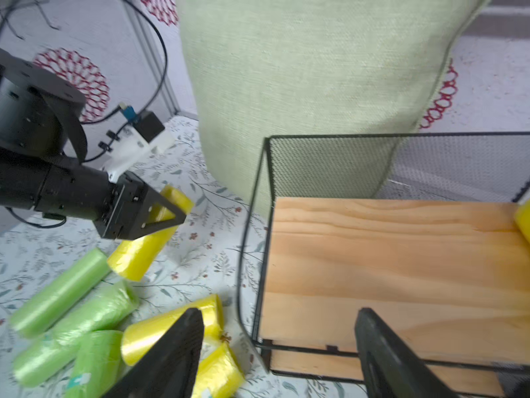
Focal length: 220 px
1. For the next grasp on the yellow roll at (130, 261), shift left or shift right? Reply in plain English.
Pretty sure it's left.
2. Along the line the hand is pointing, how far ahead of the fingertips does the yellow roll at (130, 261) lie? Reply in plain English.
Close to 0.163 m.
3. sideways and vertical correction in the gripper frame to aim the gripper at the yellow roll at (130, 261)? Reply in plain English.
You'd move 0.200 m to the left and 0.118 m down.
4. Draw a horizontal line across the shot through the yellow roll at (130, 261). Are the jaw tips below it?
Yes.
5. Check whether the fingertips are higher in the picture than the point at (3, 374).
Yes.
